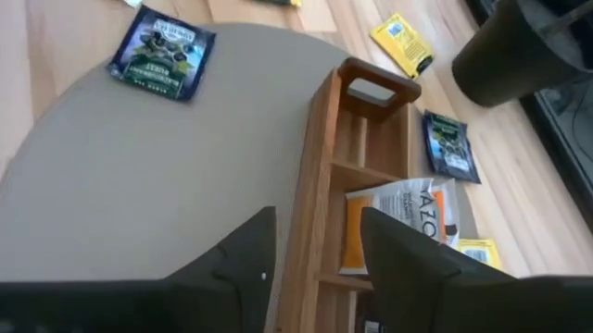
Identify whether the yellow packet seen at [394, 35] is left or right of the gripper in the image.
right

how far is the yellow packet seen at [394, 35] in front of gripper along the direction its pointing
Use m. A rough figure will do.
0.29

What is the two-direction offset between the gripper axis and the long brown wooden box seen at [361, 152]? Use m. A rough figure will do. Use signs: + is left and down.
-0.05, 0.03

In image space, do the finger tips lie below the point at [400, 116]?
yes

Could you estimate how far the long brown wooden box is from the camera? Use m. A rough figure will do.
0.27

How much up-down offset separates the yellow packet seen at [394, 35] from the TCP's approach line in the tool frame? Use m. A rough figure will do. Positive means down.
-0.08

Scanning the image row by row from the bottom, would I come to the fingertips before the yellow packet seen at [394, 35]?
yes

